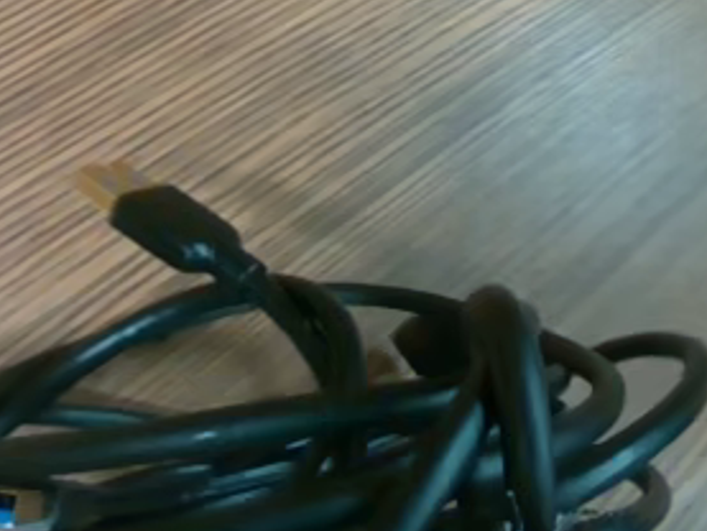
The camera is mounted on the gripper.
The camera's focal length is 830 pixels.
(1) Camera distance of point (409, 210)? Tell me briefly.
Solution: Around 24.3cm.
(2) Which one is more in the foreground, point (261, 169) or point (700, 236)? Tell me briefly.
Solution: Point (261, 169) is closer to the camera.
(3) Could you check which is nearer to the camera, point (669, 197) or point (246, 317)? Tell me briefly.
Solution: Point (246, 317), I think.
(4) Quick check: how far is point (261, 169) from point (700, 236)? Tell me briefly.
Solution: About 15.0cm, straight-line.
(5) For this image, determine the depth of point (356, 274). Tell me briefly.
Solution: It's 23.6cm away.
(6) Roughly how far is point (356, 274) from point (409, 210) in the actual scene? Tell me briefly.
Solution: About 2.5cm, straight-line.
